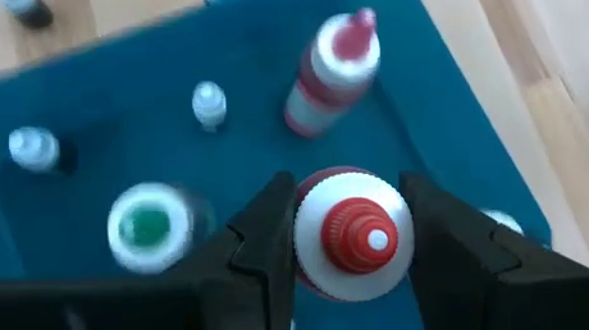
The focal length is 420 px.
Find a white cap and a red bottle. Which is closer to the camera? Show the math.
White cap: at (31, 141), depth ≈ 19.2 cm
Red bottle: at (341, 58), depth ≈ 16.8 cm
Comparison: 16.8 < 19.2
Answer: red bottle
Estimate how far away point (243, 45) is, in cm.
25.6
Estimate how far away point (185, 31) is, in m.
0.209
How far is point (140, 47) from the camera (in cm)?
20.1
